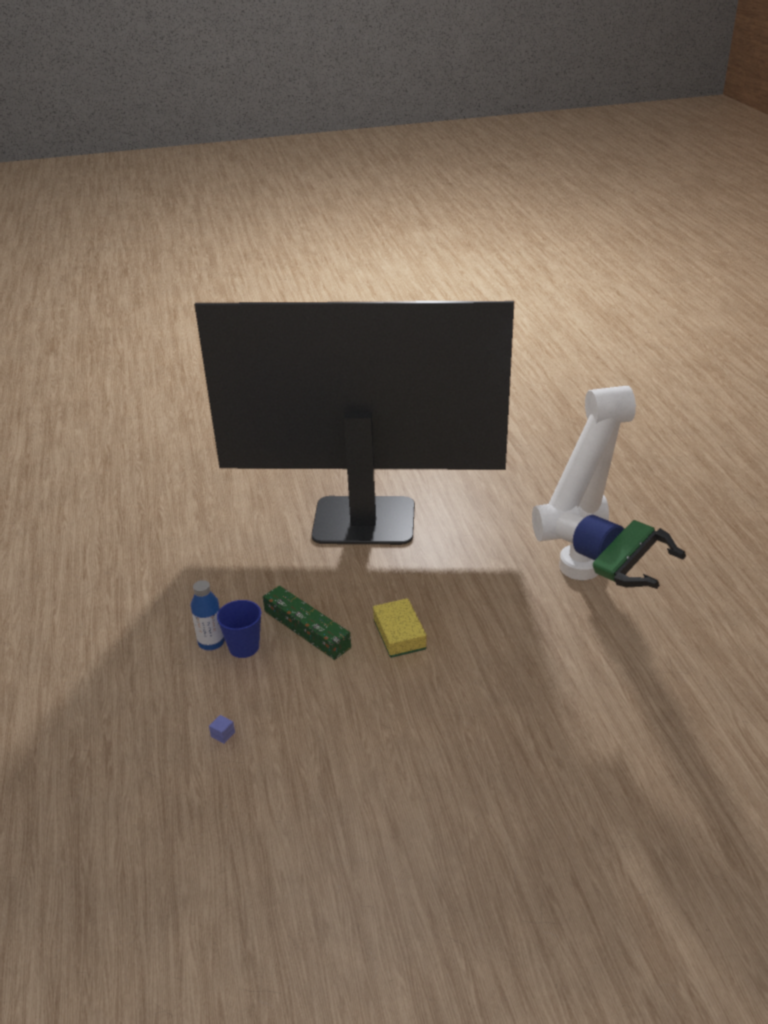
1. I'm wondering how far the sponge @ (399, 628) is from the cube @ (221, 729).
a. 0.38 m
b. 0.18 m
a.
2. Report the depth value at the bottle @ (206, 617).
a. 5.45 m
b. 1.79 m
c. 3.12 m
b.
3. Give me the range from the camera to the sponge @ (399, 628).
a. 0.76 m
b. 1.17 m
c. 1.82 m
c.
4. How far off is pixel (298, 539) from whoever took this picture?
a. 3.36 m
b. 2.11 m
b.
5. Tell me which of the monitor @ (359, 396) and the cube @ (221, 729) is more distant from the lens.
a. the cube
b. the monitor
b.
